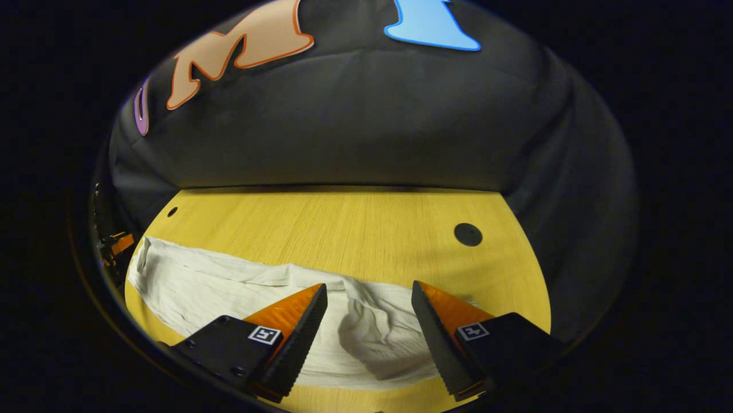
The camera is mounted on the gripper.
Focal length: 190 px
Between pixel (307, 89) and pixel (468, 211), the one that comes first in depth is pixel (307, 89).
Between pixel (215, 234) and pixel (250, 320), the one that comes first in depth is pixel (250, 320).
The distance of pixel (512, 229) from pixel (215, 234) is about 63.1 cm.
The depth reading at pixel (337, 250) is 28.0 cm.
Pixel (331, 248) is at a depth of 28.4 cm.
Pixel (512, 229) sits 29.1 cm from the camera.
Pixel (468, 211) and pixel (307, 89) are 39.0 cm apart.
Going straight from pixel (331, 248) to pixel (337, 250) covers 1.2 cm.
